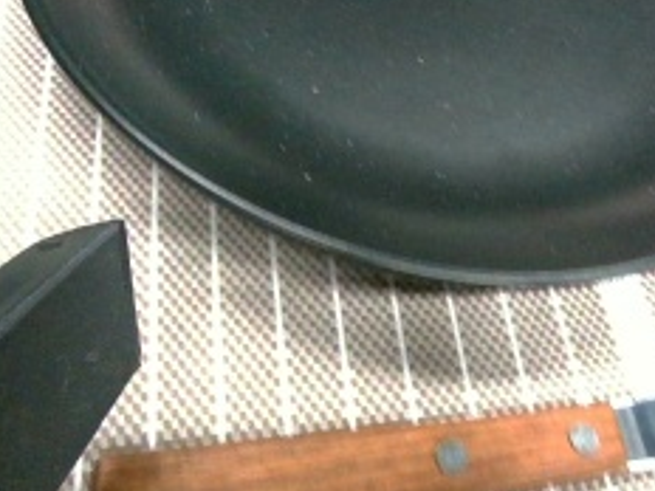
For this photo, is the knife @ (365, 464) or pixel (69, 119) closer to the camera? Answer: the knife @ (365, 464)
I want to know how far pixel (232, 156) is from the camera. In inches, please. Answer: 5 inches
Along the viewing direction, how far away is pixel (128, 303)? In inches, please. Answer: 4 inches
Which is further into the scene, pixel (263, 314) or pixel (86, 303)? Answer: pixel (263, 314)
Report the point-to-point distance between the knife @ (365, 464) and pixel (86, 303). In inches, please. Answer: 2 inches
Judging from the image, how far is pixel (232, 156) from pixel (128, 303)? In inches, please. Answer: 2 inches
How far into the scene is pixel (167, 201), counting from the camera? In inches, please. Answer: 6 inches
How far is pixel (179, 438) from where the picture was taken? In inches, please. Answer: 5 inches
